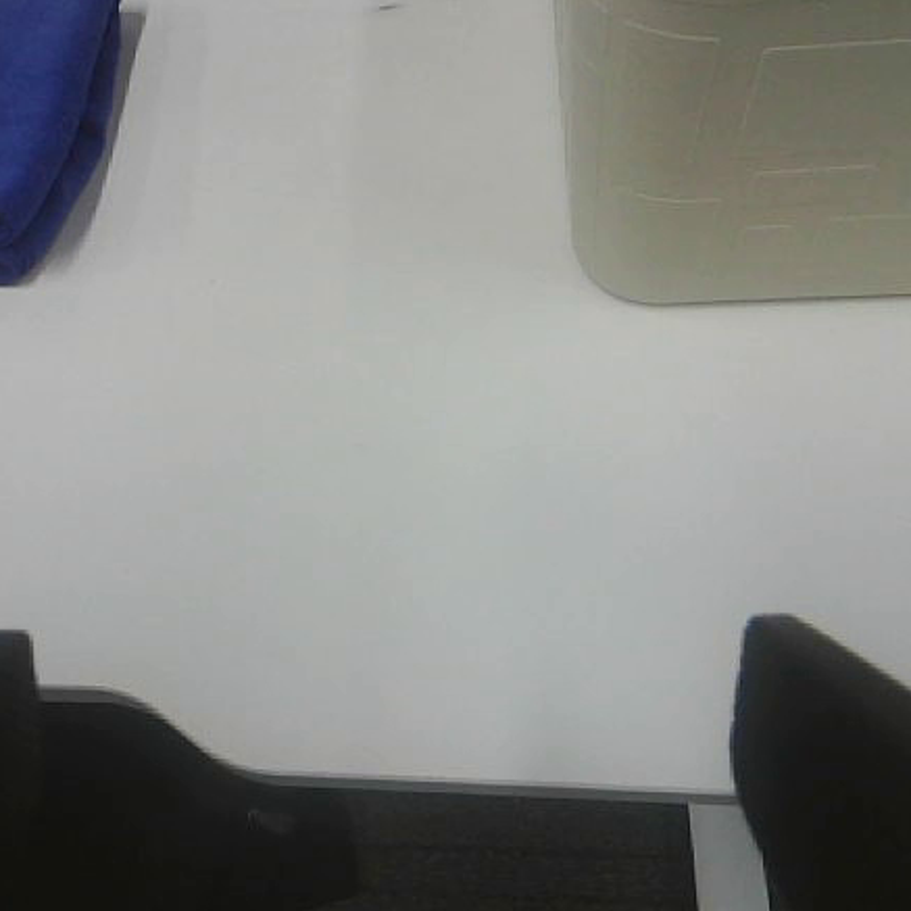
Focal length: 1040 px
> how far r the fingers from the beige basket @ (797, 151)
~24.4 centimeters.
